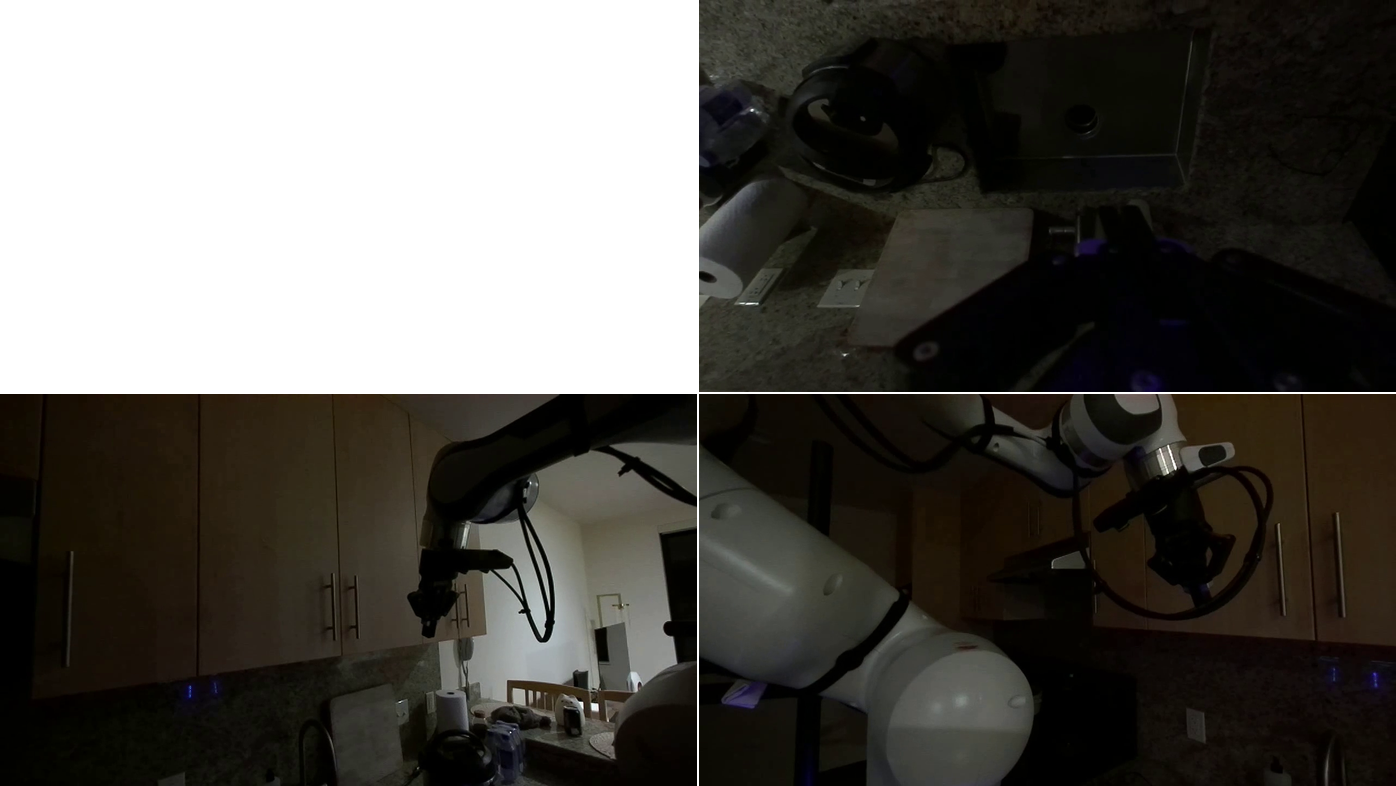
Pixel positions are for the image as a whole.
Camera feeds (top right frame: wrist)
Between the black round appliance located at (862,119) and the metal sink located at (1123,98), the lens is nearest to the black round appliance.
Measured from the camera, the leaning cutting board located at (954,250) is 39.5 in away.
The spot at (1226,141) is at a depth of 34.9 in.
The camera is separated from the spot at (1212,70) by 30.9 in.
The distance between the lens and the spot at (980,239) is 40.3 in.
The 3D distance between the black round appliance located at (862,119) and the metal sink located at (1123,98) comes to 24.2 in.
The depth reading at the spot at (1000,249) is 39.0 in.
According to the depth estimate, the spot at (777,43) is 32.2 in from the camera.
